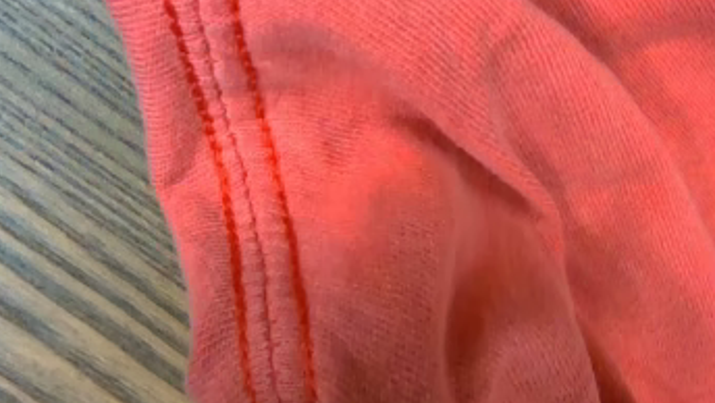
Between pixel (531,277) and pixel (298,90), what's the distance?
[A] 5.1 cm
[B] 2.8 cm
[A] 5.1 cm
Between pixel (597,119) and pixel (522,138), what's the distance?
1.3 cm
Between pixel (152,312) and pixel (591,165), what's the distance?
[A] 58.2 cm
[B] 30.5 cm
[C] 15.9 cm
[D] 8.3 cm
[D] 8.3 cm
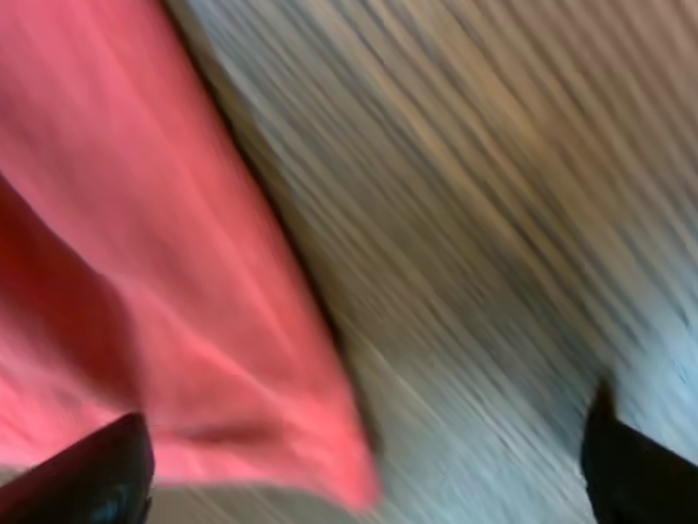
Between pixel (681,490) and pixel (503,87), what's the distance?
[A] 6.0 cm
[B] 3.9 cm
[A] 6.0 cm
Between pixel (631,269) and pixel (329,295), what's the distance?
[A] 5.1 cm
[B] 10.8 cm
[A] 5.1 cm
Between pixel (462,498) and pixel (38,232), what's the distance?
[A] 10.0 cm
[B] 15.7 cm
[A] 10.0 cm
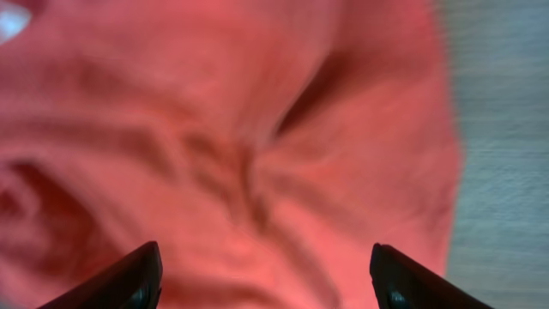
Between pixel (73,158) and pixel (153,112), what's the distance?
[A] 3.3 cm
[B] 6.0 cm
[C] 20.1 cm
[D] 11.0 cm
[B] 6.0 cm
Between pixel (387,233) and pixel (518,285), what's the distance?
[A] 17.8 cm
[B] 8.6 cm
[B] 8.6 cm
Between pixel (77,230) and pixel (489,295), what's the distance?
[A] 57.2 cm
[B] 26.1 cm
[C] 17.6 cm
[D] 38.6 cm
[B] 26.1 cm
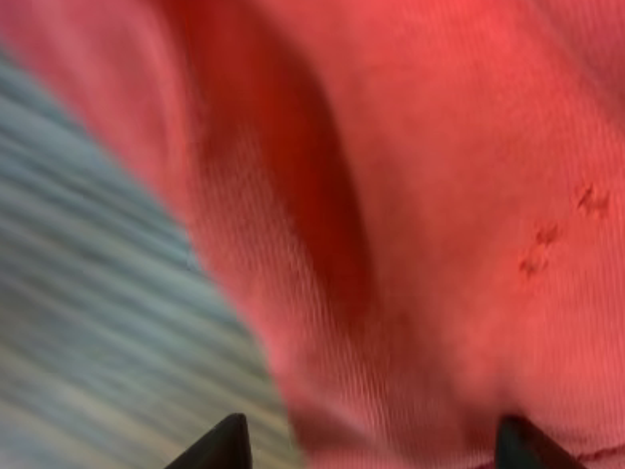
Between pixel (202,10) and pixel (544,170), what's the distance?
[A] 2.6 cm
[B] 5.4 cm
[B] 5.4 cm
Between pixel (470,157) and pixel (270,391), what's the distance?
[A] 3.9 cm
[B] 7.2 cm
[B] 7.2 cm
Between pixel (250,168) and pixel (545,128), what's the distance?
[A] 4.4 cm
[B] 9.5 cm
[A] 4.4 cm
